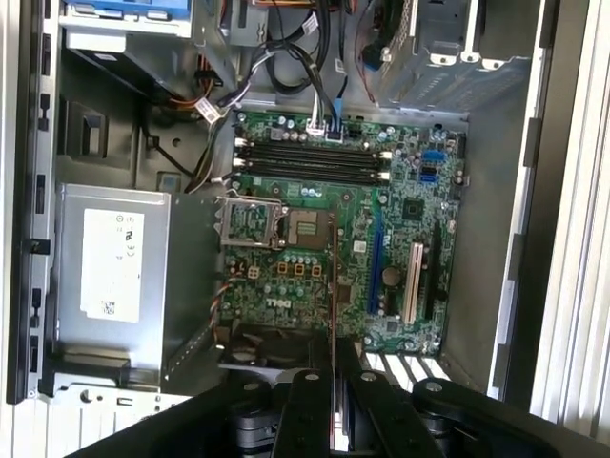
Q: What's the depth of the ram at (315,174) in this frame, in mm? Reply in plain English.
A: About 395 millimetres from the camera.
Q: From where this photo was taken, how far away is point (3,325), in mm? Reply in plain English.
A: Close to 256 millimetres.
Q: Between point (482,405) and the green motherboard at (315,258), which is further from where the shot was taken? Reply in plain English.
A: The green motherboard at (315,258), it's more distant.
Q: Which has the larger distance to the camera, point (507,81) or point (24,151)? Reply in plain English.
A: Point (507,81) is further away.
Q: dist point (507,81) to the green motherboard at (315,258), in mm? Reply in plain English.
A: Looks like 237 millimetres.
Q: Tell me the distance between the camera and point (138,386). Answer in mm. Reply in plain English.
A: It's about 266 millimetres away.
Q: Distance, point (3,325) to the ram at (315,174), in mm? Reply in plain English.
A: Somewhere around 287 millimetres.
